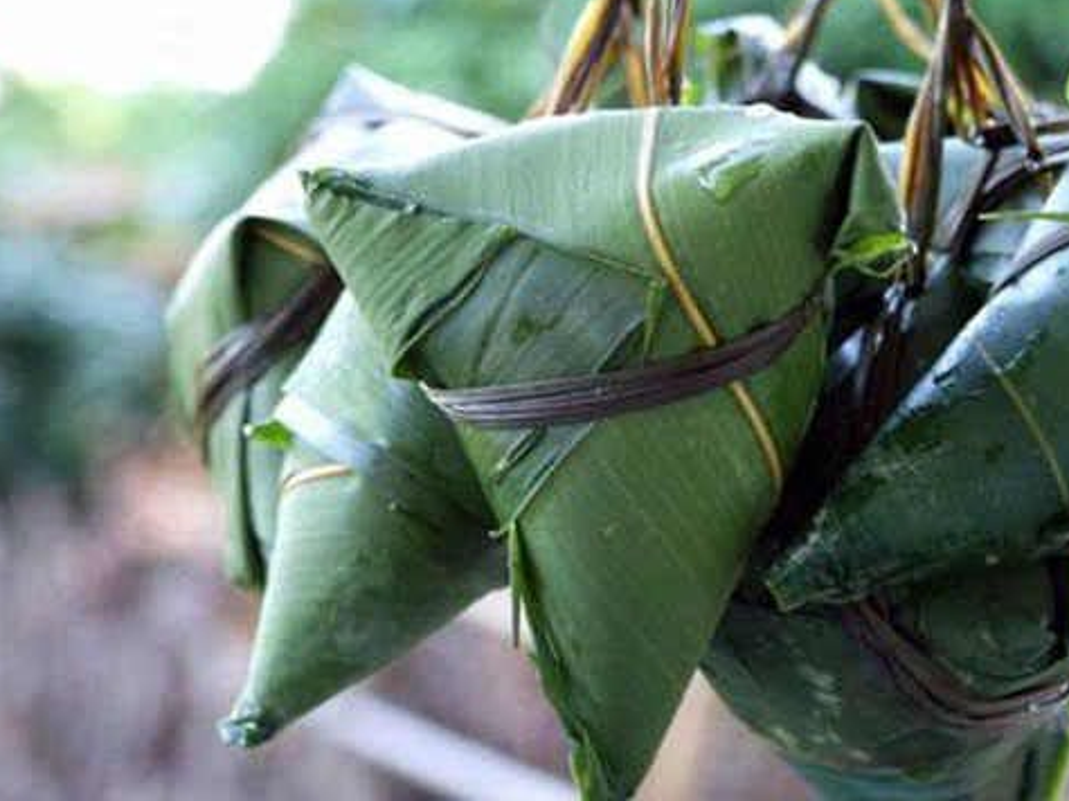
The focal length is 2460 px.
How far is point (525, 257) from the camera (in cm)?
42.0
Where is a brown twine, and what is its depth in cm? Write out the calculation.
Position in the image: (622, 383)
Opposite edges: (446, 415), (815, 311)
Span in the image = √((815 - 446)² + (415 - 311)²) = 383 px
Physical span ≈ 6.5 cm
Distance = focal length · physical span / span in the image = 2460 · 6.5 / 383 = 41.7 cm
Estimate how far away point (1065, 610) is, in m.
0.455
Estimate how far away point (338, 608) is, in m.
0.465
